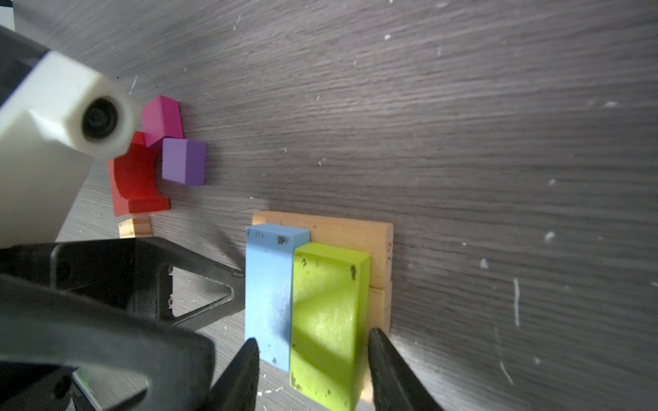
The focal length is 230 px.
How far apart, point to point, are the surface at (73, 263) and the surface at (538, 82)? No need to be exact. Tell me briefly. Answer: The distance is about 20 cm.
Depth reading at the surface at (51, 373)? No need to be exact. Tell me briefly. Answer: I'd estimate 9 cm.
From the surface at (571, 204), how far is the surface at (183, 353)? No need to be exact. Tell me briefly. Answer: Approximately 13 cm.
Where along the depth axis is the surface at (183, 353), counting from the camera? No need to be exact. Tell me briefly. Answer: Close to 6 cm.
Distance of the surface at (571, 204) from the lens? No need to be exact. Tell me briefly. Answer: About 8 cm from the camera.
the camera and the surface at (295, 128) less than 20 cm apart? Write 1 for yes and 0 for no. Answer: 1
